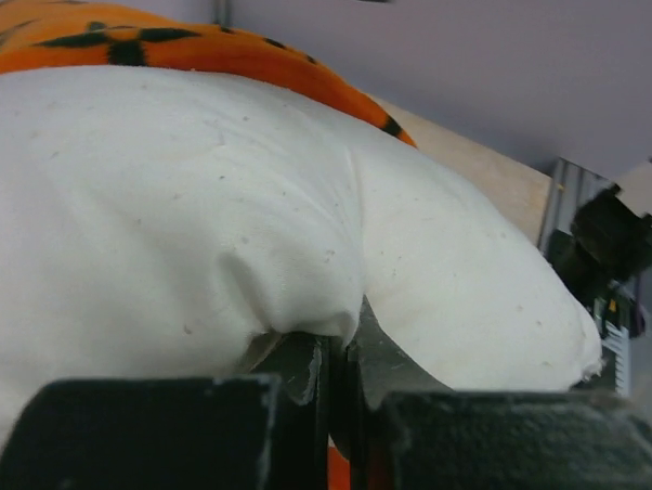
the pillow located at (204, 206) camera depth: 4.1 inches.
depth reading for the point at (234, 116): 5.1 inches.
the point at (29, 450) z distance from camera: 1.2 inches.
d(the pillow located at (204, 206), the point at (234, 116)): 1.5 inches.
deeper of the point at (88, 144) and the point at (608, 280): The point at (608, 280).
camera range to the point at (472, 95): 30.0 inches.
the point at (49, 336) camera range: 3.9 inches.
